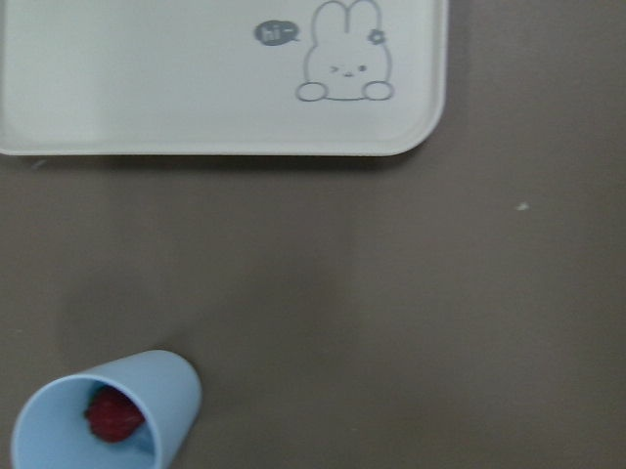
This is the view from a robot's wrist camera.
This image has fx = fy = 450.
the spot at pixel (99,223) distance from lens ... 304 mm
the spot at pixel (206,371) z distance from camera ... 297 mm
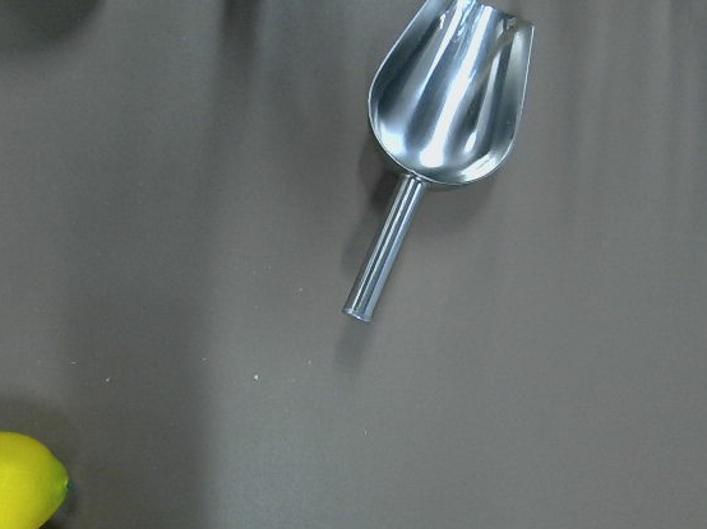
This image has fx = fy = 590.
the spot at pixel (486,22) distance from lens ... 407 mm
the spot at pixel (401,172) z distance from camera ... 368 mm
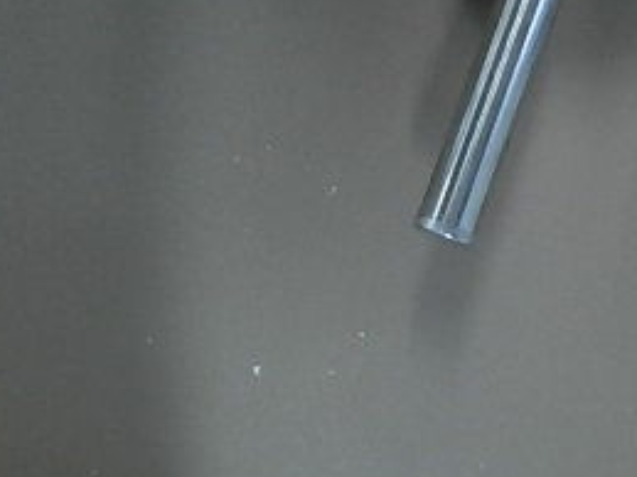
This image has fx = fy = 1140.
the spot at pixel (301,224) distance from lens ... 384 mm
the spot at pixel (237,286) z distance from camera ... 386 mm
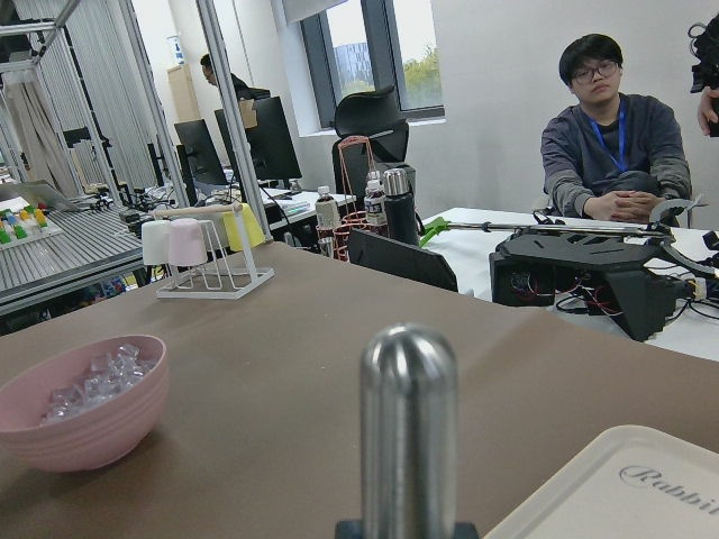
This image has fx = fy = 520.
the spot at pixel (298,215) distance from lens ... 2149 mm
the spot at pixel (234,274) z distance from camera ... 1153 mm
